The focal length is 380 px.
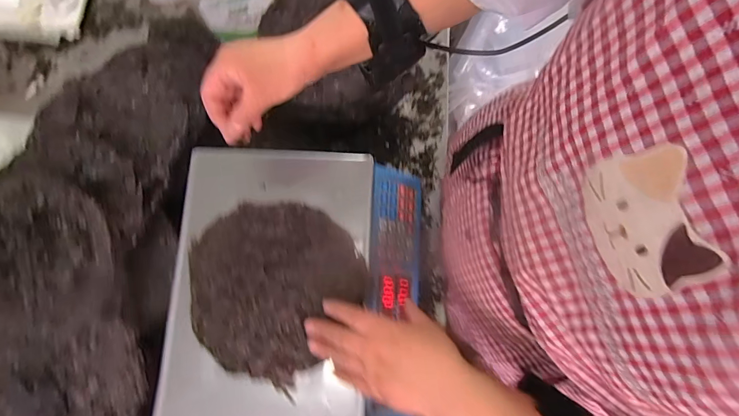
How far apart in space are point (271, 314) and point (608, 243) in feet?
1.122

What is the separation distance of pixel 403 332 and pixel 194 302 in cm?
24.0

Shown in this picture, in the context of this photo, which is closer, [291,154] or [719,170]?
[719,170]

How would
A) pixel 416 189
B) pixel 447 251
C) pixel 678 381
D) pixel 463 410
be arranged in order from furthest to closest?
1. pixel 416 189
2. pixel 447 251
3. pixel 463 410
4. pixel 678 381

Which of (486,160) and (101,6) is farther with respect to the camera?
(101,6)

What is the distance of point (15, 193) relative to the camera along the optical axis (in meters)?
0.412

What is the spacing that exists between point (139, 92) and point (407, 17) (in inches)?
15.65

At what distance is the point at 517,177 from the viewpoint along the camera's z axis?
0.266 meters

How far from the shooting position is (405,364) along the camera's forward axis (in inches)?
13.12

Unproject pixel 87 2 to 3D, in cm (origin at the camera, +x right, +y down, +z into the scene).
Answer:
(-54.5, -39.6, 72.6)

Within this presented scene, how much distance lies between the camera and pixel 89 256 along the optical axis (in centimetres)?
38.9

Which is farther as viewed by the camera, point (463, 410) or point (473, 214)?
point (473, 214)

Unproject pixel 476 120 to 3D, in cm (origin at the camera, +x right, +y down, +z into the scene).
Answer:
(14.4, -11.8, 50.8)

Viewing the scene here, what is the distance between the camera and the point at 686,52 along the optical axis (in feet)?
0.505

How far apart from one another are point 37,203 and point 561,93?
0.513 m

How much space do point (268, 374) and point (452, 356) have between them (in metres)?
0.208

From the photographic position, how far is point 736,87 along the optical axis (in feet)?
0.467

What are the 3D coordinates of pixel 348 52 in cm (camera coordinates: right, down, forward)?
(-2.0, -14.7, 35.6)

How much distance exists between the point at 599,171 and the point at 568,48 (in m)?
0.086

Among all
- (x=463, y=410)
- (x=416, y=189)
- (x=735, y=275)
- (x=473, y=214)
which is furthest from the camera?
(x=416, y=189)

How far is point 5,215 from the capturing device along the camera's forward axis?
1.313 feet

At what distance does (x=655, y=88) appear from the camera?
0.543 feet

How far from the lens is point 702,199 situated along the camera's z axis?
0.150m
